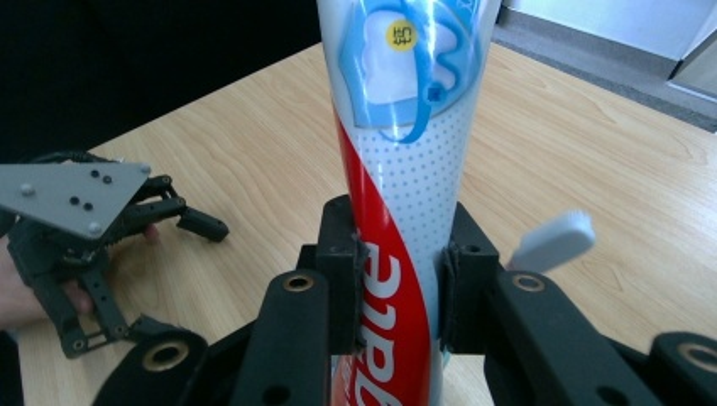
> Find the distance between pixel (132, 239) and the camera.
~14 in.
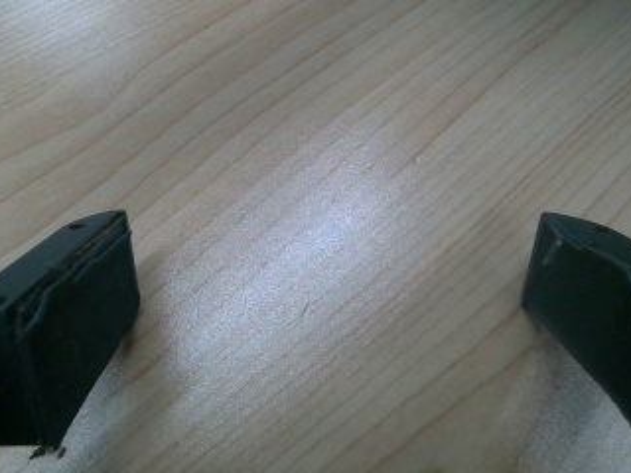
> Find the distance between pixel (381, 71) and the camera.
~5 in.
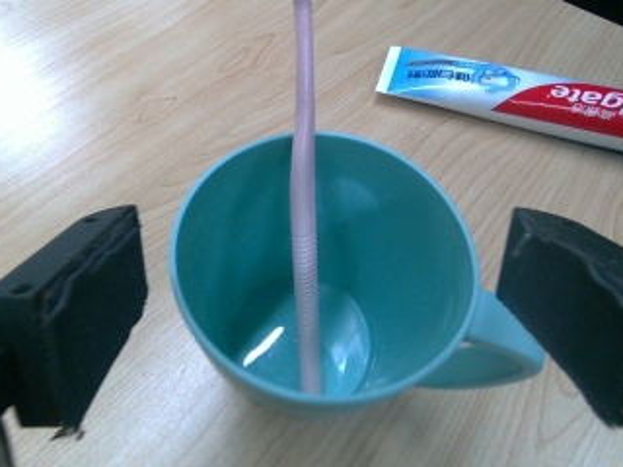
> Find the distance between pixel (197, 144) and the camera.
~10 in.
